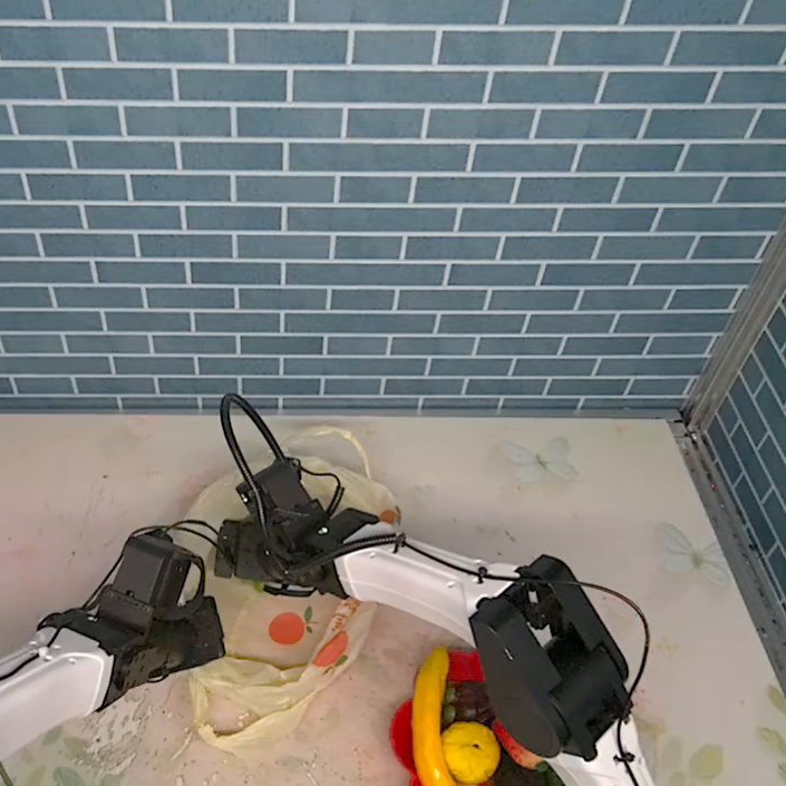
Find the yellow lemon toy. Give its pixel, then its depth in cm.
(472, 751), 84.4 cm
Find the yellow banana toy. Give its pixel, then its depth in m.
(428, 695), 0.872 m
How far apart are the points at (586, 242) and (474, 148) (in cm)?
21.0
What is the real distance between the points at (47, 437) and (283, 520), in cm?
54.0
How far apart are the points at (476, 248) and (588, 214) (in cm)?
13.8
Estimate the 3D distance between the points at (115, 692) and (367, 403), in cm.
72.6
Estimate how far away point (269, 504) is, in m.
0.825
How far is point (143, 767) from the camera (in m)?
0.892
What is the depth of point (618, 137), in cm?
94.4
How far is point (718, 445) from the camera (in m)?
1.238
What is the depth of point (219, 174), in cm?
97.4
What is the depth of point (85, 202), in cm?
100.1
